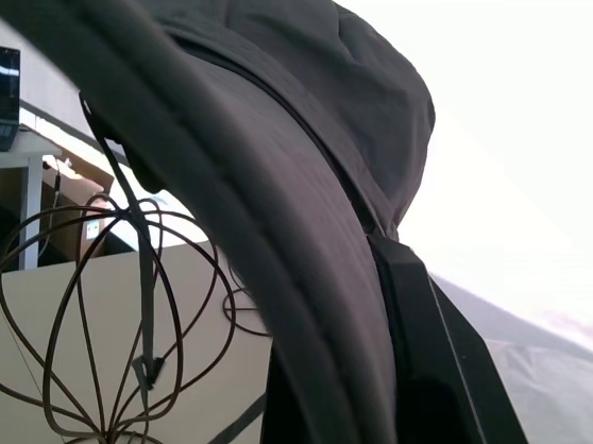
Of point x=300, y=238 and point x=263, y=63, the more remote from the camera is point x=263, y=63.
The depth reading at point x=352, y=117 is 129 mm.
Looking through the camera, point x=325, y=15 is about 132 mm away.
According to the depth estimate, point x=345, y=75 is 131 mm from the camera.
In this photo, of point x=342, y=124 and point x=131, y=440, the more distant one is point x=131, y=440.
